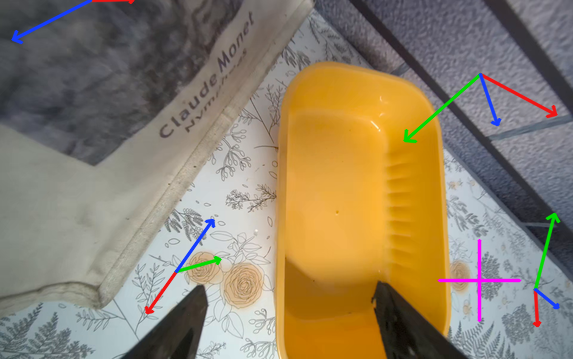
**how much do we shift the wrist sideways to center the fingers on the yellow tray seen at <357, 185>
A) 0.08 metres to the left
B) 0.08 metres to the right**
B

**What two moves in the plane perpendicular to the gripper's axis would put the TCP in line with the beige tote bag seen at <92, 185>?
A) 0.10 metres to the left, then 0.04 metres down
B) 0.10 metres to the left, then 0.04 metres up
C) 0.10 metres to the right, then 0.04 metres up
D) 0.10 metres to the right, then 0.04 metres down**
B

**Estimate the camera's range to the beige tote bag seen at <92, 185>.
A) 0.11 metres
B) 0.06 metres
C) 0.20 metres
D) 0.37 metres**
A

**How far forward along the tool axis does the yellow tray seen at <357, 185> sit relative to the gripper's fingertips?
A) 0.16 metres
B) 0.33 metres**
A

